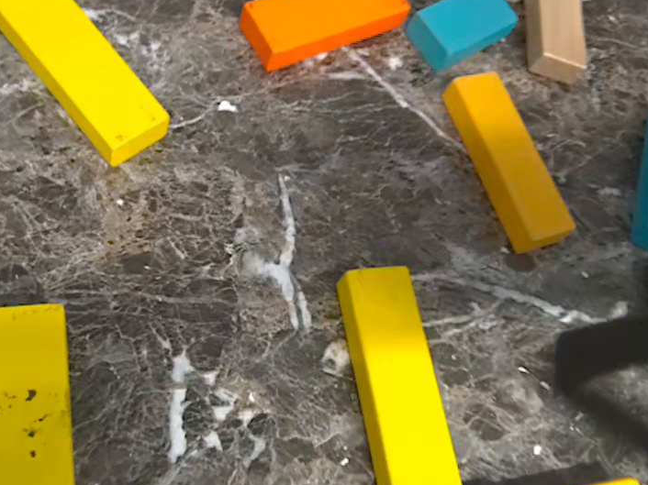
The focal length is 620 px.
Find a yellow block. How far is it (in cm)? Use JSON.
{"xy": [99, 90], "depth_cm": 25.8}
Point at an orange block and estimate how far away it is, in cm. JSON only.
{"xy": [296, 26], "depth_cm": 30.2}
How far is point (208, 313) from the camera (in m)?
0.25
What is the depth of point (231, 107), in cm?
29.2
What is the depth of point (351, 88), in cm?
31.6
